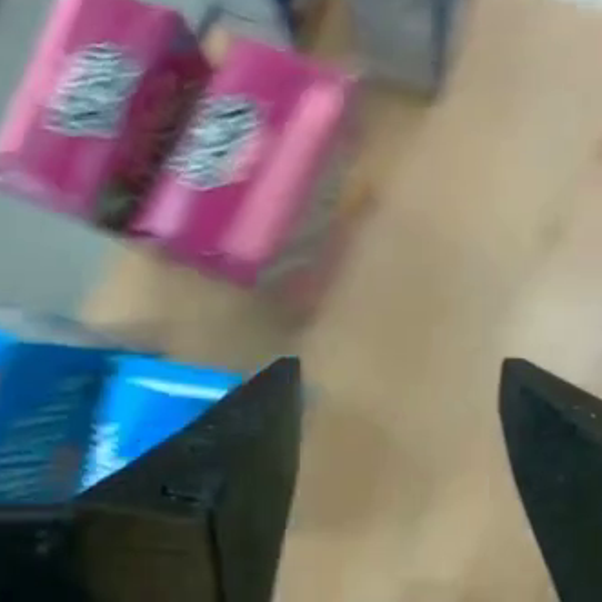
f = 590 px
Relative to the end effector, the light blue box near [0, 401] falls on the left.
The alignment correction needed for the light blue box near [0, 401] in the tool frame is 11.5 cm left and 3.9 cm down.
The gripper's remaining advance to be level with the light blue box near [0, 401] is 5.6 cm.
